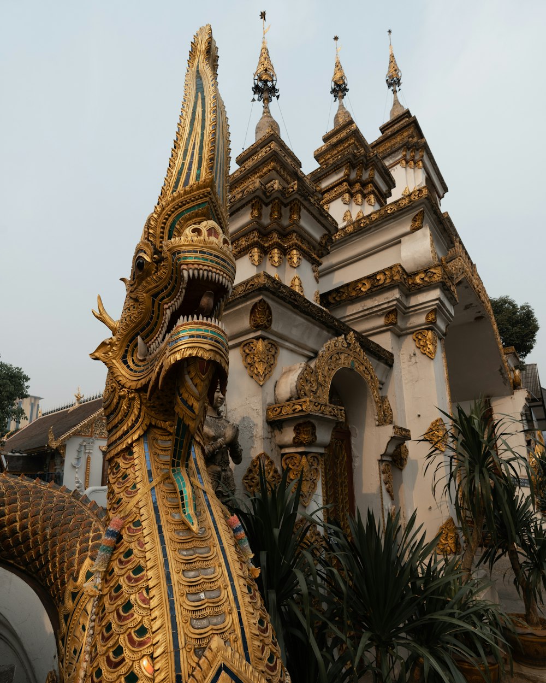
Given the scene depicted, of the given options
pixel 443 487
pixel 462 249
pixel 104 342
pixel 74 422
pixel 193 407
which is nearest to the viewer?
pixel 193 407

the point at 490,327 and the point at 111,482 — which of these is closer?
the point at 111,482

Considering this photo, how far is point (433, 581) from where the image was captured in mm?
2848

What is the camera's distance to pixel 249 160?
6016mm

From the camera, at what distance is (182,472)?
1.66m

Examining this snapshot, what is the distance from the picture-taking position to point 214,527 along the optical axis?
1.59 m

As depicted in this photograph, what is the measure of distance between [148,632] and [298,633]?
1.45m

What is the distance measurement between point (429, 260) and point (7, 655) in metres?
6.36

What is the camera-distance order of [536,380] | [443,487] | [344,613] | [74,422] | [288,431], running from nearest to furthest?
[344,613] < [288,431] < [443,487] < [74,422] < [536,380]

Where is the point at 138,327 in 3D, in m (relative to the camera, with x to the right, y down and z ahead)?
(-0.60, -0.06, 1.79)

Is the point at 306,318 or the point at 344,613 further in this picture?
the point at 306,318

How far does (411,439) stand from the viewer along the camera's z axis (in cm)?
545

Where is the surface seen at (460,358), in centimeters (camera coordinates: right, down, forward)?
(508, 47, 1089)

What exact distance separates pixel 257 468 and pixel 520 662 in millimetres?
3428

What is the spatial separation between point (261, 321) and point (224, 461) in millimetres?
1375

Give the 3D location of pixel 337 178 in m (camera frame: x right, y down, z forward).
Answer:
(1.36, -3.45, 8.52)

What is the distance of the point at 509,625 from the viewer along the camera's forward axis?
3.03 m

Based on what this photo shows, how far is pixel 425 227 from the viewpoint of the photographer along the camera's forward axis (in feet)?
21.1

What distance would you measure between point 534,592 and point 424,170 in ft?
37.1

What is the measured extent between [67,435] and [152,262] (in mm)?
16323

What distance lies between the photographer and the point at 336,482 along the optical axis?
4684mm

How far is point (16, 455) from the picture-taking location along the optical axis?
60.3 feet

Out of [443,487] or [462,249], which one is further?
[462,249]
